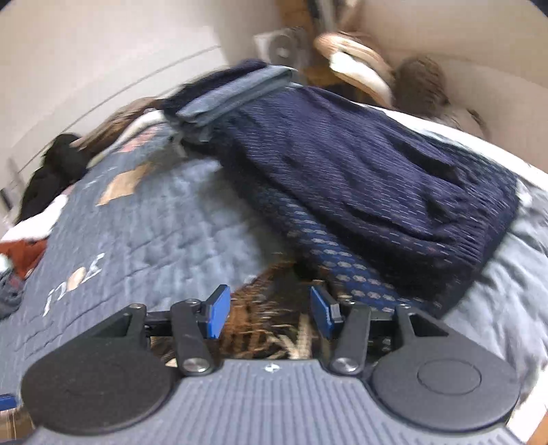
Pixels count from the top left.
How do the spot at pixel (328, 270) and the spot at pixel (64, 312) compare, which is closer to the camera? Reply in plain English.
Going with the spot at pixel (328, 270).

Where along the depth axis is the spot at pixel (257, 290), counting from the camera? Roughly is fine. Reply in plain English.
About 10 in from the camera.

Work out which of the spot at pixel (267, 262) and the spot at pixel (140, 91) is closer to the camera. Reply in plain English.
Going with the spot at pixel (267, 262).

